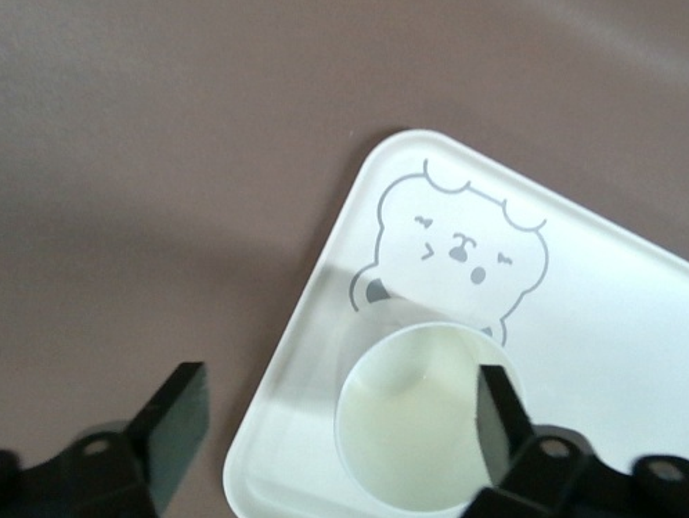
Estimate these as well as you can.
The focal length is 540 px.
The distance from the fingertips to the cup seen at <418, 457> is 7.8 centimetres.
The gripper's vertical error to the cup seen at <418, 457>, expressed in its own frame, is 5.1 centimetres down.
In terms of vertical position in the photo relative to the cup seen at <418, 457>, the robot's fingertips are further up.
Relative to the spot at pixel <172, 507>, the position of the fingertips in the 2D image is higher.
